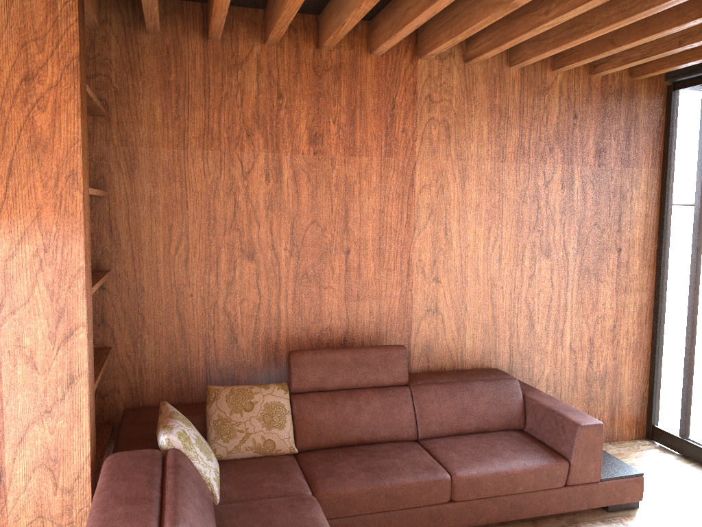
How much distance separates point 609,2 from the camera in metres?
2.68

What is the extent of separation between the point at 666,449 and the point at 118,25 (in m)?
3.94

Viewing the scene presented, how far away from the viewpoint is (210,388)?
9.63 feet

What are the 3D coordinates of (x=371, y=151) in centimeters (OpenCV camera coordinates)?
(6, -62, 328)

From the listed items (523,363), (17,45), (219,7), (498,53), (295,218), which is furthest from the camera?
(523,363)

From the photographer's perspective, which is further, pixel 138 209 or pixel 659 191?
pixel 659 191

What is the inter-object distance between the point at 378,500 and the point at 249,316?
3.74 ft

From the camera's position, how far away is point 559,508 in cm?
290

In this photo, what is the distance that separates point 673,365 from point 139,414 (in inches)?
124

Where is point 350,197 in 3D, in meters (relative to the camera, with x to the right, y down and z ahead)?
(-0.06, -0.38, 3.27)

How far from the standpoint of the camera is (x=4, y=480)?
2.14m

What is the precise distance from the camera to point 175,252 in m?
3.04

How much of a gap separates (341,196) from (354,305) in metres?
0.60

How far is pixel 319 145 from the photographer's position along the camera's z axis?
10.5 ft

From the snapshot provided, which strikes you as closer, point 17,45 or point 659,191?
point 17,45

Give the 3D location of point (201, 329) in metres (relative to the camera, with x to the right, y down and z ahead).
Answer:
(-0.82, 0.32, 3.11)

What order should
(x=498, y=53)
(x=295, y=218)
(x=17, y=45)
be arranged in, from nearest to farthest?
(x=17, y=45) → (x=295, y=218) → (x=498, y=53)

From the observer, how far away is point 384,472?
2.70 meters

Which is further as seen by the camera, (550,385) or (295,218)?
(550,385)

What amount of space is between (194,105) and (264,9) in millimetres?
599

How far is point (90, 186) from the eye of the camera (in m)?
2.90

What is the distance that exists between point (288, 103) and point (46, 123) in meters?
1.32

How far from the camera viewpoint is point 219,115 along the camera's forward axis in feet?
9.96
